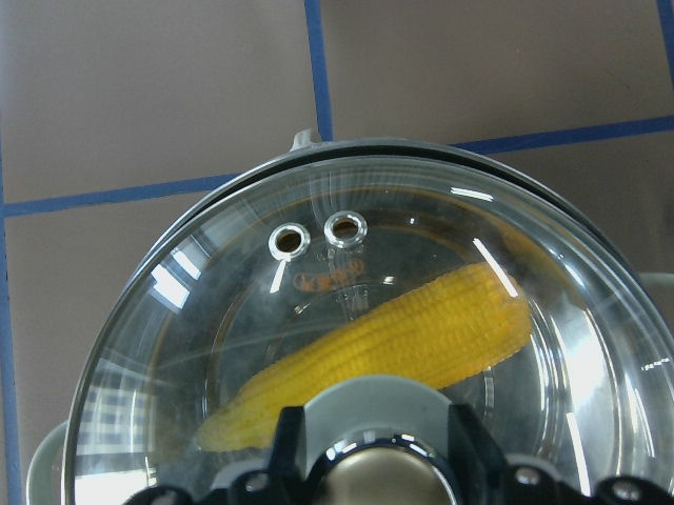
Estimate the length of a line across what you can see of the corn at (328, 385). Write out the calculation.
True span ≈ 17.2 cm
Endpoints: (201, 445), (522, 295)
Apparent span = √((522 - 201)² + (445 - 295)²) = 354 px
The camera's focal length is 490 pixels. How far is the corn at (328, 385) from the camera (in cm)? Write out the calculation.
Depth = focal length × true span / apparent span = 490 × 17.2 / 354 = 23.8 cm
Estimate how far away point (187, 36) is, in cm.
35.0
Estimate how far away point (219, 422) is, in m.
0.243
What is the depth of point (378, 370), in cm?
23.0
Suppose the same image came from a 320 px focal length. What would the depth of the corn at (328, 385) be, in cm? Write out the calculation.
Depth = focal length × true span / apparent span = 320 × 17.2 / 354 = 15.5 cm
